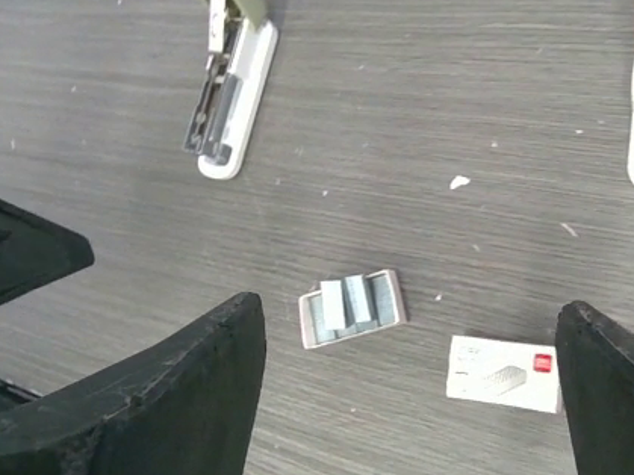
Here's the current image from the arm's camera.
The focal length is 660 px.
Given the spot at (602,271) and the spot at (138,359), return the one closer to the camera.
spot at (138,359)
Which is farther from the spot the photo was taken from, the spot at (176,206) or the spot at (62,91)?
spot at (62,91)
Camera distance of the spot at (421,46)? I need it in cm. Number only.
37.0
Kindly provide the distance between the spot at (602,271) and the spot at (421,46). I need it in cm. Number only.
16.4
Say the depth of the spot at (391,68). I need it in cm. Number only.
37.8
